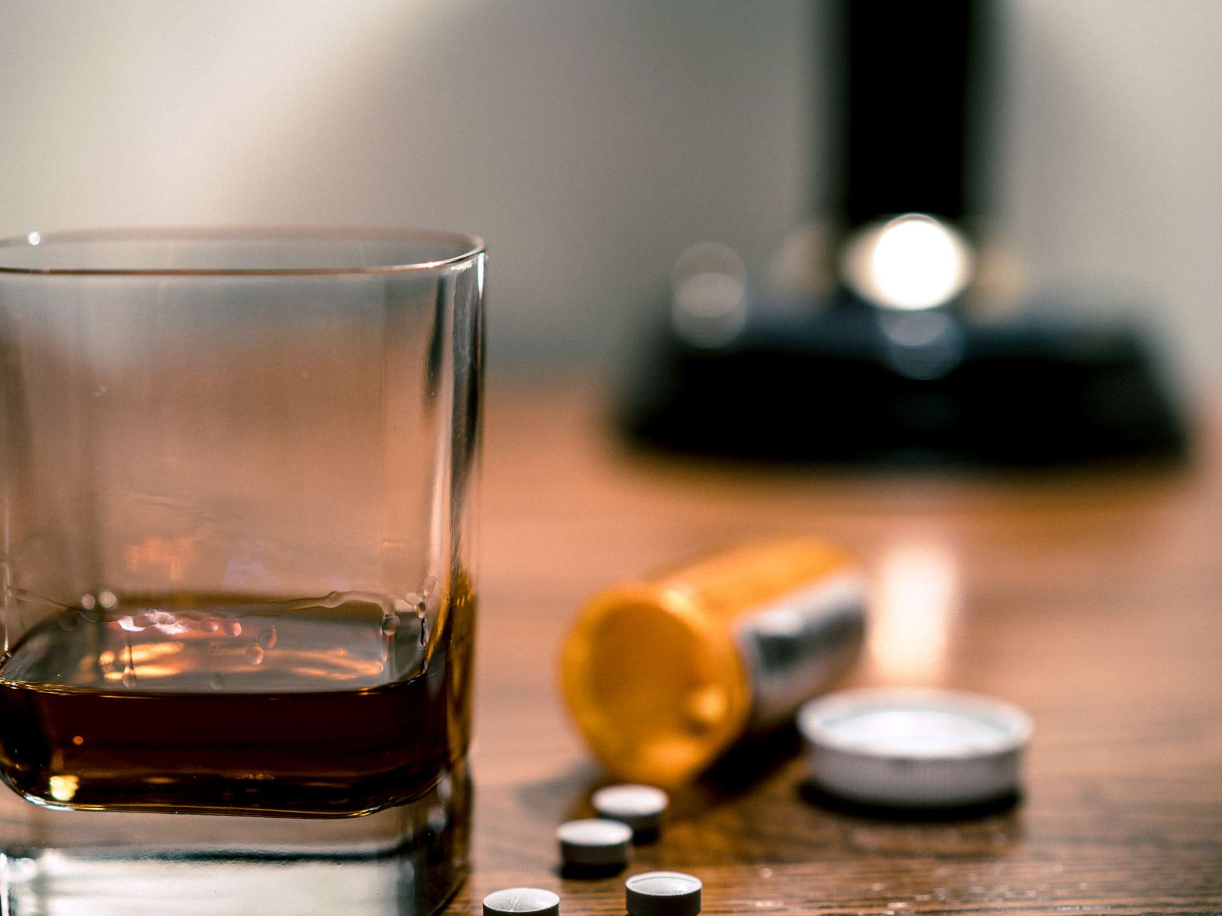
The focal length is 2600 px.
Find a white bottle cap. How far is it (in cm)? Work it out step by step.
Position in the image: (914, 746)
Edges: (804, 738), (1021, 751)
Size in pixels = √((1021 - 804)² + (751 - 738)²) = 217 px
Physical size ≈ 3.6 cm
Depth = focal length · physical size / size in pixels = 2600 · 3.6 / 217 = 43.1 cm
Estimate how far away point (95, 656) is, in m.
0.368
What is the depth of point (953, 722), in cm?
45.5
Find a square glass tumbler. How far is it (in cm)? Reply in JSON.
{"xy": [223, 576], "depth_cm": 37.0}
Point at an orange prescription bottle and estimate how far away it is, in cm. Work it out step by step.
Position in the image: (710, 654)
Edges: (574, 719), (859, 576)
Size in pixels = √((859 - 574)² + (719 - 576)²) = 319 px
Physical size ≈ 5.5 cm
Depth = focal length · physical size / size in pixels = 2600 · 5.5 / 319 = 44.8 cm
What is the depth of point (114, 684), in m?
0.364
